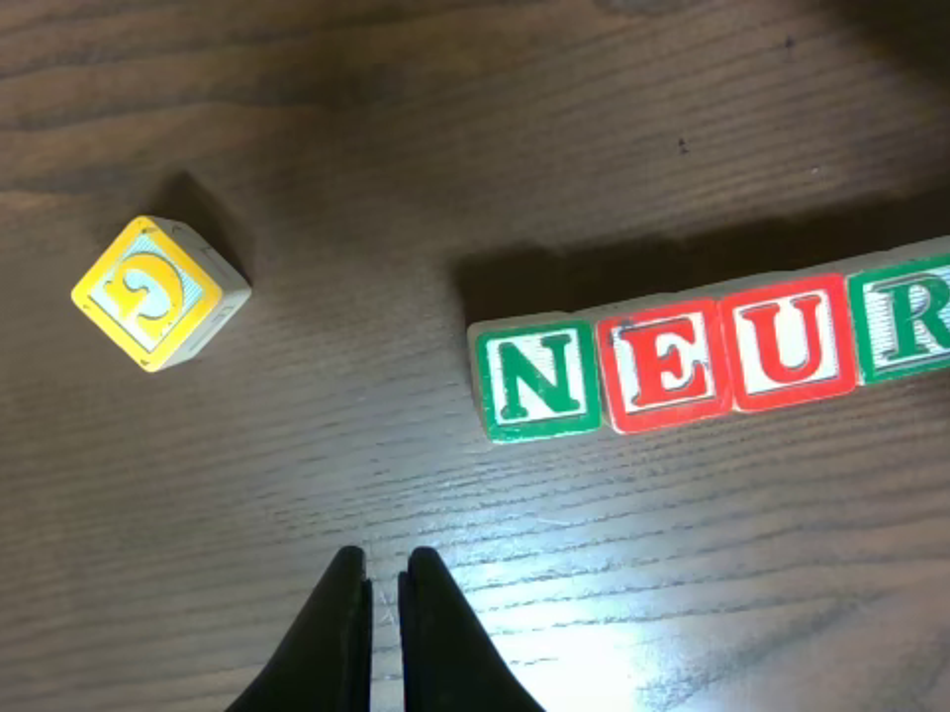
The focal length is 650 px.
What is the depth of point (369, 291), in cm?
19.1
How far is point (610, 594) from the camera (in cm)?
19.8
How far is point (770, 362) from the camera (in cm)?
15.6
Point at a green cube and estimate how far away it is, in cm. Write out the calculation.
Pixel: (915, 297)
Opposite edges: (907, 264), (928, 370)
Span in the image = √((928 − 907)² + (370 − 264)²) = 108 px
Physical span ≈ 2.6 cm
Distance from the camera = focal length × physical span / span in the image = 650 × 2.6 / 108 = 15.6 cm
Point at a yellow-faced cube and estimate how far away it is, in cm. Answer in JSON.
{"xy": [163, 289], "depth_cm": 16.4}
